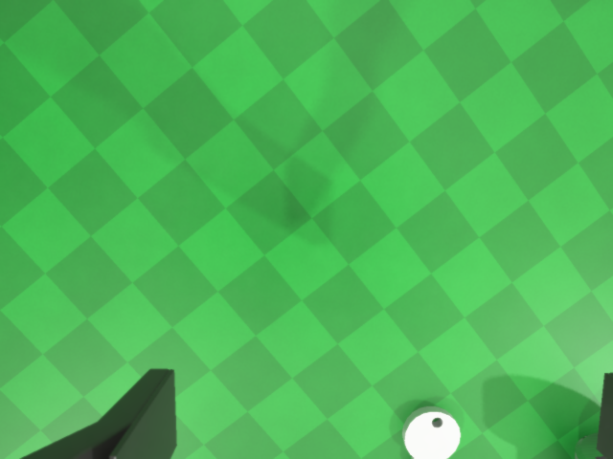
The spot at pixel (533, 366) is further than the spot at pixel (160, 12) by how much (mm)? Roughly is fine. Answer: 21 millimetres
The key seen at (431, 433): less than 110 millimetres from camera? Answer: No
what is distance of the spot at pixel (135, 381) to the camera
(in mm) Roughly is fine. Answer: 145 millimetres
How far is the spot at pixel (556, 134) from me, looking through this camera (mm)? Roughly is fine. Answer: 137 millimetres
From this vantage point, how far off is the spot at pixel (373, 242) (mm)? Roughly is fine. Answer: 141 millimetres
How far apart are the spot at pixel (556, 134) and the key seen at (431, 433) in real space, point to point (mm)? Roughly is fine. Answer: 109 millimetres
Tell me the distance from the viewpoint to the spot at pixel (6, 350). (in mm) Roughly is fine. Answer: 142 millimetres
